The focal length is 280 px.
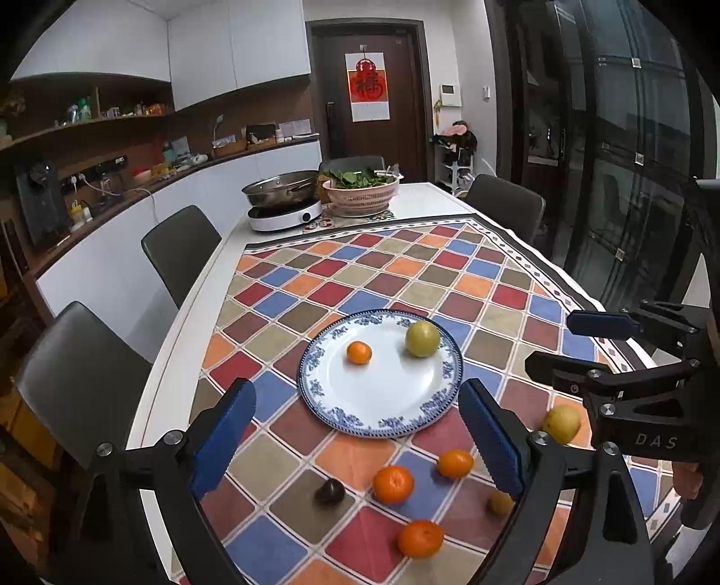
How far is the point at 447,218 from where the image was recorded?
0.797 m

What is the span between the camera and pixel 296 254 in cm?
67.4

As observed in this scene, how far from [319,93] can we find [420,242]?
1938 millimetres

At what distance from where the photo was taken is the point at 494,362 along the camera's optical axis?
35.0cm

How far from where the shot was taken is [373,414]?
30.5cm

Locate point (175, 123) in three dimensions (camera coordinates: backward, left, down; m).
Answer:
(-1.507, 1.461, -1.466)

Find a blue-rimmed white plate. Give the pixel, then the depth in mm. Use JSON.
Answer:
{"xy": [383, 396], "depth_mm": 327}

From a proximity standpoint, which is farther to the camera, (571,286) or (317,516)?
(571,286)

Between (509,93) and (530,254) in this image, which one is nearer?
(530,254)

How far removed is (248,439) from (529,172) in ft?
7.429

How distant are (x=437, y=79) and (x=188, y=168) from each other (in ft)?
6.890

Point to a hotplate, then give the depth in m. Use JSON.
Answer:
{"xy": [283, 220], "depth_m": 0.777}

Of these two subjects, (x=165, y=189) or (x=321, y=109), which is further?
(x=321, y=109)

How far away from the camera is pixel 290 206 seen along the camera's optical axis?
0.800 metres

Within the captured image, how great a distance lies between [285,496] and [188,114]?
8.065ft

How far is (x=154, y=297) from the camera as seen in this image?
101.7 centimetres

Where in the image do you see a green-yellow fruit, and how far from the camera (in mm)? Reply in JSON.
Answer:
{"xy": [422, 338], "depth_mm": 352}

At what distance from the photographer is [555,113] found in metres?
1.722

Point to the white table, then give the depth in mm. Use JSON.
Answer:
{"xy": [189, 351], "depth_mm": 423}

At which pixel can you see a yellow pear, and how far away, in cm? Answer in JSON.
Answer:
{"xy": [560, 424], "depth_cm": 21.8}

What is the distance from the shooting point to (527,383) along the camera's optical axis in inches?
12.22

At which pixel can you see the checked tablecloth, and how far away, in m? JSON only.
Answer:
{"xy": [405, 269], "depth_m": 0.566}

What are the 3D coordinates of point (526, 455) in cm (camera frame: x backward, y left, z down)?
(-6.3, -5.1, 4.5)
